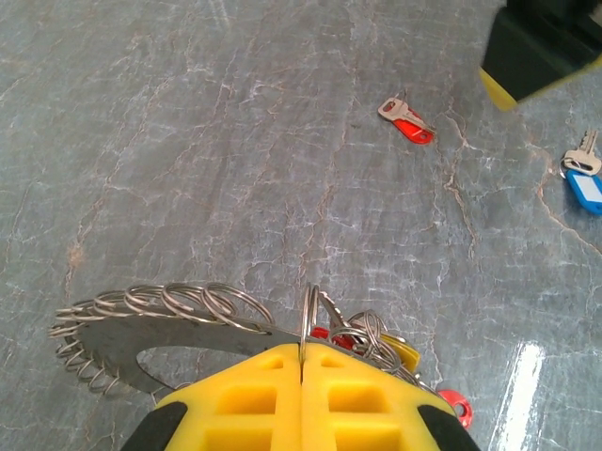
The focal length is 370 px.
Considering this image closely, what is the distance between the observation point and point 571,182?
271mm

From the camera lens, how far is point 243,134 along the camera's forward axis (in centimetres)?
31.4

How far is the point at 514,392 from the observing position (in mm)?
206

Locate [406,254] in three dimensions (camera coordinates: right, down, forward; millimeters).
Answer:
(75, 19, 252)

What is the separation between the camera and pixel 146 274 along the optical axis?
0.252 meters

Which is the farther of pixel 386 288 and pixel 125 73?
pixel 125 73

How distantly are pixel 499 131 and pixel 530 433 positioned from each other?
223mm

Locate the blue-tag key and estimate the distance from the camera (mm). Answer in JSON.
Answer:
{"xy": [583, 183], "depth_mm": 267}

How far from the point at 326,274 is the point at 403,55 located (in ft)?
0.796

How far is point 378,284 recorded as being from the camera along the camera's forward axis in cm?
24.2

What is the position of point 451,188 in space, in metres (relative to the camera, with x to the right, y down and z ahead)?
(0.117, -0.029, 0.277)

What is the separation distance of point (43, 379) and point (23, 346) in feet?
0.090

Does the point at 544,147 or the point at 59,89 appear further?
the point at 59,89

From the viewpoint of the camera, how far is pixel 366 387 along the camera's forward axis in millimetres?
71

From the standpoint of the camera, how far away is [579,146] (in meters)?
0.291

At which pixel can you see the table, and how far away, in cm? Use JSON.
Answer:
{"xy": [236, 142], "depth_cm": 31.0}

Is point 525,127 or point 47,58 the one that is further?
point 47,58

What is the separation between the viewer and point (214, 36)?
1.272ft

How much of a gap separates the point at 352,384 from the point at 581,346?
218 millimetres
